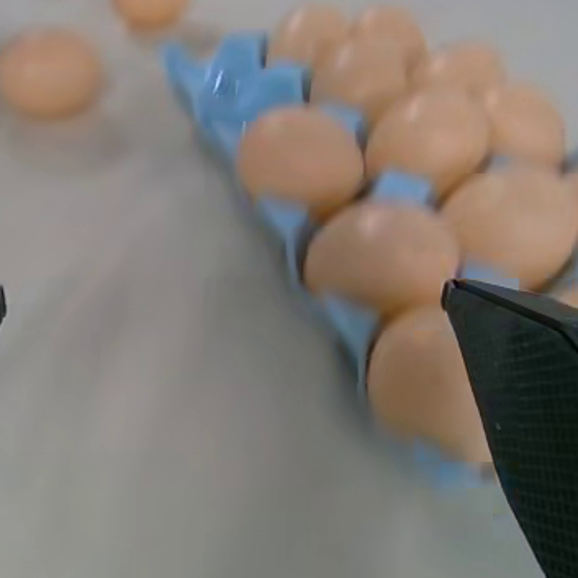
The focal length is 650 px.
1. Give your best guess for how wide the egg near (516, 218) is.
3.9 centimetres
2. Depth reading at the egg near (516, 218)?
20.5 centimetres
